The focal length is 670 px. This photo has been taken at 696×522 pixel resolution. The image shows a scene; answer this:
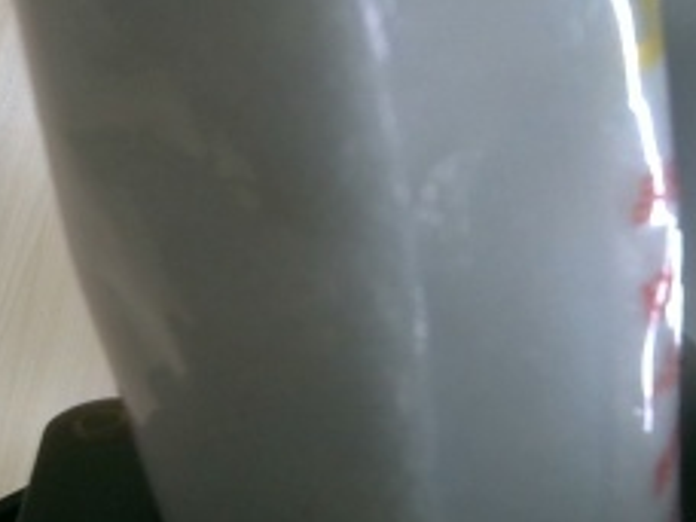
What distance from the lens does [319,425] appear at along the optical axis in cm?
5.6

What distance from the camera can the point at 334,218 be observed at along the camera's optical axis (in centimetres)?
5.1

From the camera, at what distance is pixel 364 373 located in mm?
54

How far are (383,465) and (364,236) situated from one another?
2.0cm

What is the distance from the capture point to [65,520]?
63 millimetres

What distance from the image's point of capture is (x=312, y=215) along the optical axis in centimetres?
5.1

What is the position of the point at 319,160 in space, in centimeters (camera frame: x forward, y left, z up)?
(5.0, 0.2, 0.8)

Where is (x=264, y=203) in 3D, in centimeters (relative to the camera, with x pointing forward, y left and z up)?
(5.2, 0.7, 0.5)

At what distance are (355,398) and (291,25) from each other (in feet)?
0.097

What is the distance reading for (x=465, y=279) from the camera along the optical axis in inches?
2.18

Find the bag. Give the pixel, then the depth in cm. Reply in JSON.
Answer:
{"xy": [367, 264], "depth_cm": 5.3}

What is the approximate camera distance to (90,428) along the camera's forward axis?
0.247 feet

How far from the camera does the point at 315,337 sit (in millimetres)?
54
